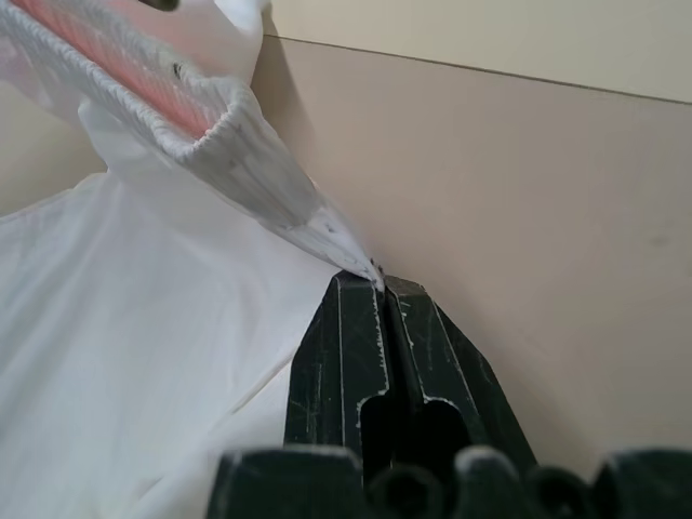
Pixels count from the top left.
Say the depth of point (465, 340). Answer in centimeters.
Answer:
Close to 6.9 centimeters.
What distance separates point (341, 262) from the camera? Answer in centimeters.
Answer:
I'd say 8.5 centimeters.
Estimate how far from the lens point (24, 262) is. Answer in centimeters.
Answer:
It's roughly 26.5 centimeters from the lens.
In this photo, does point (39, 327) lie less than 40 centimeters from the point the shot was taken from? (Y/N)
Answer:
Y
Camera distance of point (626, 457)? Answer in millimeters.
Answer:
51 millimeters.
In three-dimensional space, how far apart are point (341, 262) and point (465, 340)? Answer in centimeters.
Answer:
My estimate is 2.8 centimeters.
